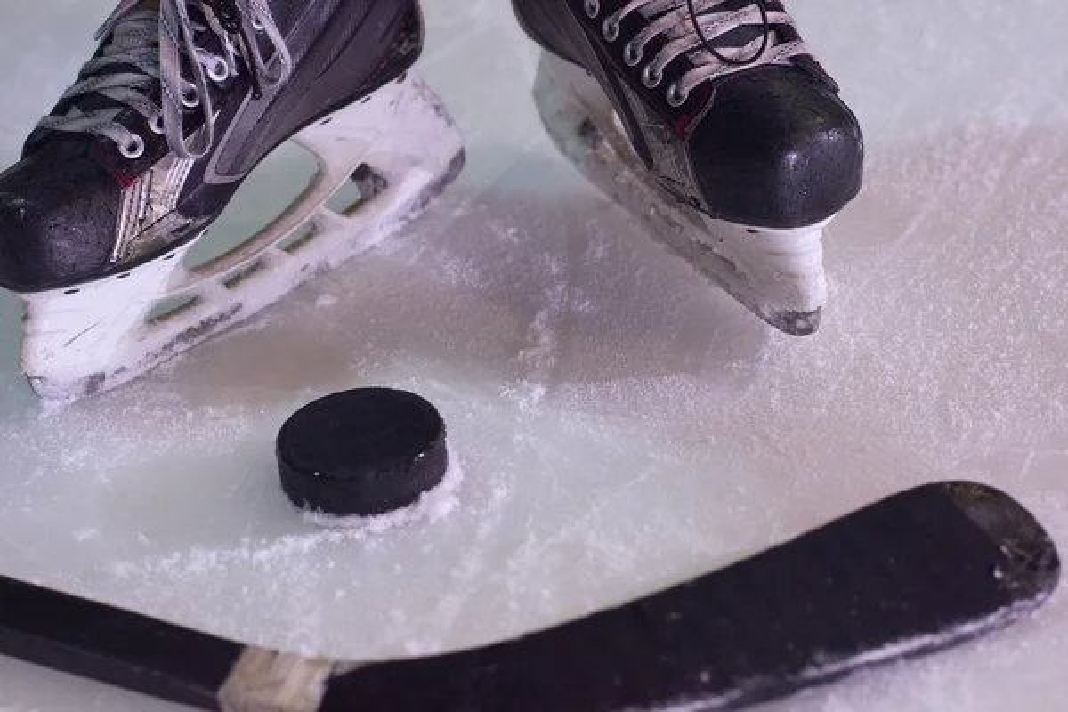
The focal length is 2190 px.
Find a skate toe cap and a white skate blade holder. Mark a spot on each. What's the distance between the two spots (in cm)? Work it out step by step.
Skate toe cap: pixel (776, 150), depth ≈ 102.9 cm
White skate blade holder: pixel (257, 266), depth ≈ 118.2 cm
Gap across the image ≈ 26.8 cm
Depth gap = 118.2 - 102.9 = 15.3 cm
Distance = √(gap across the image² + depth gap²) = √(26.8² + 15.3²) = 30.9 cm
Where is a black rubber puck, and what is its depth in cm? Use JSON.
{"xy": [362, 453], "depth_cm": 100.0}
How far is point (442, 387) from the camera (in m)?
1.101
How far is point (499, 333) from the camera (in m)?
1.140
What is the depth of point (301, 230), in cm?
122.3
